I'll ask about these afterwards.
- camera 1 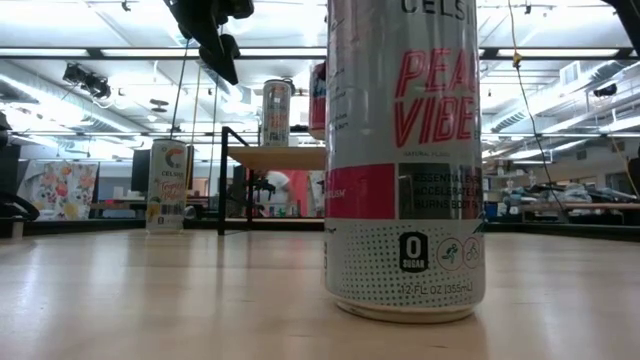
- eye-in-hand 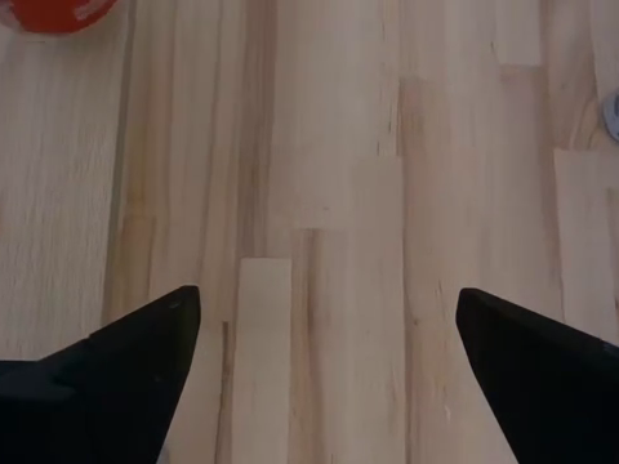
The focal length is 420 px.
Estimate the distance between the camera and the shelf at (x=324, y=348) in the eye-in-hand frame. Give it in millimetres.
Around 334 millimetres
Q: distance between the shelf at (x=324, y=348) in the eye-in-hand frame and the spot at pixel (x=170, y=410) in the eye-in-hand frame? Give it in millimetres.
Around 258 millimetres
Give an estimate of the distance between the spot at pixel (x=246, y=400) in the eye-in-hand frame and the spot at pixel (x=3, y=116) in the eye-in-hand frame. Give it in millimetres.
Around 247 millimetres
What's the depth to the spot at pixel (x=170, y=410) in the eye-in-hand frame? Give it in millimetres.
Around 86 millimetres
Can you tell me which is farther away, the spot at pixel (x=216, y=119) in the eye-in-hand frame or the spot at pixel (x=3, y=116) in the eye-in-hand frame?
The spot at pixel (x=216, y=119) in the eye-in-hand frame
